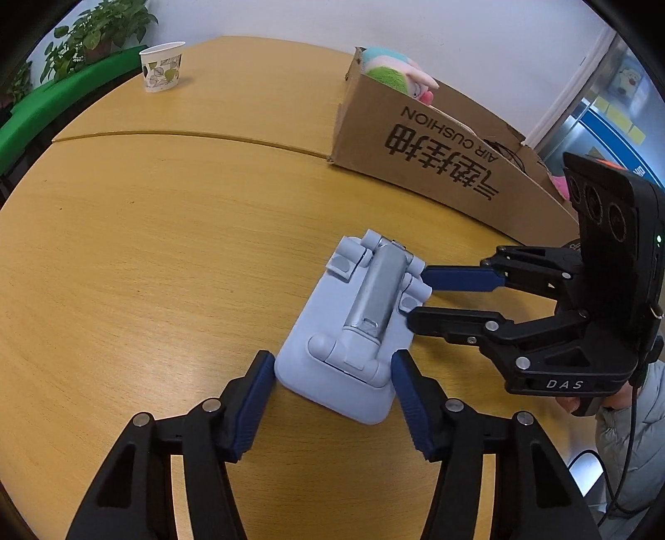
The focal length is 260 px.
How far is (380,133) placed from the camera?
0.171 metres

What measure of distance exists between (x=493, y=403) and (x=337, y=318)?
14.0 cm

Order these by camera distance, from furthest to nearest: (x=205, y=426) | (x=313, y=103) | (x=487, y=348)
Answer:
(x=313, y=103) > (x=487, y=348) > (x=205, y=426)

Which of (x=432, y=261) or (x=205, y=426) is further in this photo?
(x=432, y=261)

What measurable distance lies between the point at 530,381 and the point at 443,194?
0.618 feet

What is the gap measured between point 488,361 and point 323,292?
13.9cm

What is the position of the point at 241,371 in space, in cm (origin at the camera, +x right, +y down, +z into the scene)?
(-4.6, 4.2, 11.9)

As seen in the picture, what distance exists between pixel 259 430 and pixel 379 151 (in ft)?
0.692

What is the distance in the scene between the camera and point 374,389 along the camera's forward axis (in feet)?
0.402

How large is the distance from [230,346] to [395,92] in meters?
0.193

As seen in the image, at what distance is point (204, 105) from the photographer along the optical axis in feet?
0.713

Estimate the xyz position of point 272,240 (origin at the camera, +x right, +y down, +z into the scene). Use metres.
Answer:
(-0.039, -0.030, 0.159)

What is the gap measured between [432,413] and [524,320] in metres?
0.207

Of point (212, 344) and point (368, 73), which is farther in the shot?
point (368, 73)

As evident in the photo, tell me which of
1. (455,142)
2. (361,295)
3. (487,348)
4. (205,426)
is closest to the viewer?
(205,426)

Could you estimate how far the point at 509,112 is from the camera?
666 millimetres

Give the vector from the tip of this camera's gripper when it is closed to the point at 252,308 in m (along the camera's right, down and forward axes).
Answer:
(-0.044, -0.023, 0.005)

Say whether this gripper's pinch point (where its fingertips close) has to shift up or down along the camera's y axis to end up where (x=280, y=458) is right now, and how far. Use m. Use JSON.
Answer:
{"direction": "down", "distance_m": 0.049}

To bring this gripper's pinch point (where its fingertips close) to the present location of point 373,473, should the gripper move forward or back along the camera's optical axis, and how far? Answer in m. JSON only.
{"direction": "back", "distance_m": 0.020}

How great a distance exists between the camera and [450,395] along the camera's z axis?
145 millimetres

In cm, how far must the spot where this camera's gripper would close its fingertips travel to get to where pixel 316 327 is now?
1.6

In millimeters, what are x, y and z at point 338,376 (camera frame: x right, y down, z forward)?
(3, 44, 122)

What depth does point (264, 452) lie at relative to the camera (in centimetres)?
10.3

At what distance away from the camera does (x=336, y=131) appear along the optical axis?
201 millimetres

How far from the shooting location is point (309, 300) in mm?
142

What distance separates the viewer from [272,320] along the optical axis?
13.6cm

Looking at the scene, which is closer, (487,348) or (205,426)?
(205,426)
